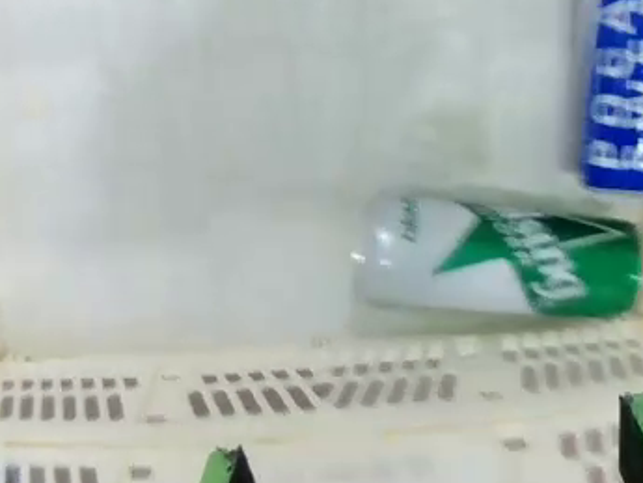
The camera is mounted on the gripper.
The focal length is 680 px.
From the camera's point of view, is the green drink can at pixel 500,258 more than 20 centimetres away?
Yes
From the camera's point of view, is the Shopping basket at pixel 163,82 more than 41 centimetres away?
No
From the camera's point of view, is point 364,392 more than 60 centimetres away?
No
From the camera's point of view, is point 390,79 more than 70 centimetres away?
No
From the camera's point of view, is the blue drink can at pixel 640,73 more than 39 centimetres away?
No
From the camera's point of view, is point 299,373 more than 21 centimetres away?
Yes
